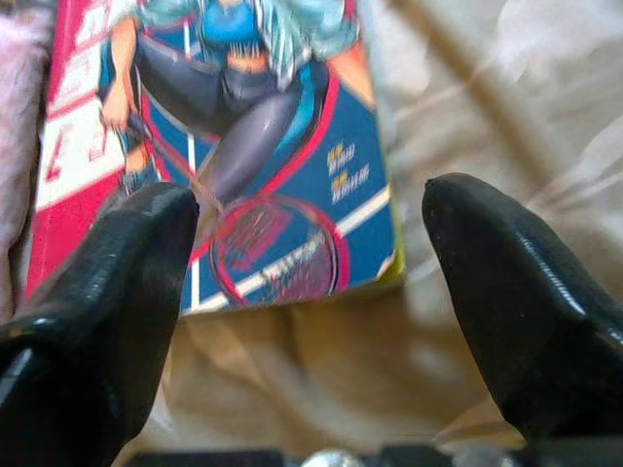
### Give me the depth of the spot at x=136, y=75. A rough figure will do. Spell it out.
Seventeen centimetres.

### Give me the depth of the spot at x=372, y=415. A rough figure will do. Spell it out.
Thirteen centimetres.

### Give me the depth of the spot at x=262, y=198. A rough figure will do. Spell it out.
Fourteen centimetres.

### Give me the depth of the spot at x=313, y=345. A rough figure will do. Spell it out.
Thirteen centimetres.

